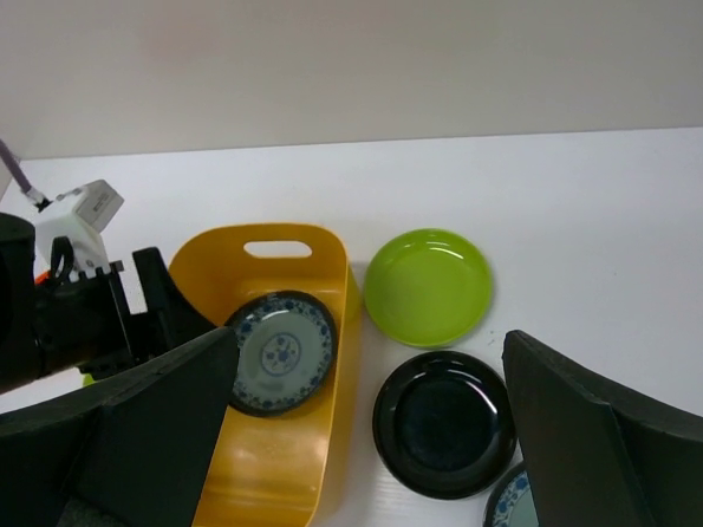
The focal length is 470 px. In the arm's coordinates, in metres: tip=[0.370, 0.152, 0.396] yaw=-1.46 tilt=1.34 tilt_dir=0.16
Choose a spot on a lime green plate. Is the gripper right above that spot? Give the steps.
Lime green plate: pixel (429, 284)
Going straight down, the gripper lands at: (455, 458)
Offset right in the picture ≈ -0.019 m
Offset up in the picture ≈ 0.200 m
Picture right, in the arm's axes = (cos(yaw), sin(yaw)) = (cos(-1.46), sin(-1.46)) = (0.111, -0.994)
Picture up, in the arm's axes = (-sin(yaw), cos(yaw)) = (0.994, 0.111)
Move = offset right × picture right + offset up × picture up = -0.019 × (0.111, -0.994) + 0.200 × (0.994, 0.111) = (0.197, 0.041) m
Goal = tip + move = (0.370, 0.152) + (0.197, 0.041) = (0.567, 0.193) m
Length of the move = √(0.197² + 0.041²) = 0.201 m
Lined up (within 0.02 m)? 0.201 ≥ 0.02, so no
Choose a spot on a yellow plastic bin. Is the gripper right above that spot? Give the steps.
Yellow plastic bin: pixel (277, 472)
Going straight down, the gripper lands at: (455, 458)
Offset right in the picture ≈ -0.195 m
Offset up in the picture ≈ -0.010 m
Picture right, in the arm's axes = (cos(yaw), sin(yaw)) = (cos(-1.46), sin(-1.46)) = (0.111, -0.994)
Picture up, in the arm's axes = (-sin(yaw), cos(yaw)) = (0.994, 0.111)
Move = offset right × picture right + offset up × picture up = -0.195 × (0.111, -0.994) + (-0.010) × (0.994, 0.111) = (-0.032, 0.193) m
Goal = tip + move = (0.370, 0.152) + (-0.032, 0.193) = (0.338, 0.345) m
Length of the move = √((-0.032)² + 0.193²) = 0.196 m
Lined up (within 0.02 m)? 0.196 ≥ 0.02, so no
